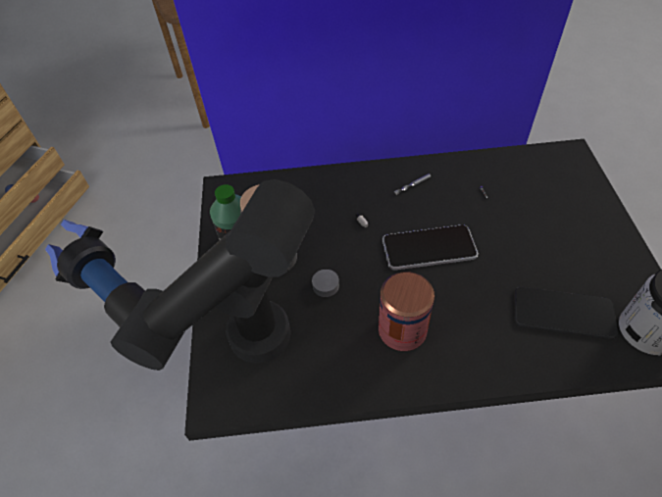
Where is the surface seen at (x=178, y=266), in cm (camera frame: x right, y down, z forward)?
(-48.4, 5.7, 166.7)

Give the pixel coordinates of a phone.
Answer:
[429,247]

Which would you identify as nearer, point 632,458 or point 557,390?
point 557,390

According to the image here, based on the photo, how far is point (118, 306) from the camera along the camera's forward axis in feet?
2.216

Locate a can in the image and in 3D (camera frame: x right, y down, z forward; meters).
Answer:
[405, 311], at (0.100, 0.085, 0.703)

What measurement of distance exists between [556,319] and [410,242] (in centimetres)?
26.1

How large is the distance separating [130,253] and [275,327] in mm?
1091

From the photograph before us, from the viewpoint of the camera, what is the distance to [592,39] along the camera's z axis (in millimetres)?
2332

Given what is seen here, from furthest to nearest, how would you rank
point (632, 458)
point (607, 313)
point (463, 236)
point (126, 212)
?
point (126, 212) → point (632, 458) → point (463, 236) → point (607, 313)

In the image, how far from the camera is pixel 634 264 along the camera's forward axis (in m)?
0.864

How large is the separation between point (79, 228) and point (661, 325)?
2.702ft

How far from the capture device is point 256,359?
772 mm

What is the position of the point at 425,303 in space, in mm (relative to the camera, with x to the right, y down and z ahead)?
(128, 75, 709)

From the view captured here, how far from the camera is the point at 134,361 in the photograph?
0.681 metres

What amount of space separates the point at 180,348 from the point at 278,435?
0.386 metres

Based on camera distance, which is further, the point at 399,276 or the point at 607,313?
the point at 607,313

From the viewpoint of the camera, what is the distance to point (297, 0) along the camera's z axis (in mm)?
1013

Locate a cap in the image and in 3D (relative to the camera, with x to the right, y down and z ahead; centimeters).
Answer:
(326, 282), at (-0.8, 5.6, 85.0)

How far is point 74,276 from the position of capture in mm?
725

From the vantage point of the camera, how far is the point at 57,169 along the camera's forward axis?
1807 millimetres
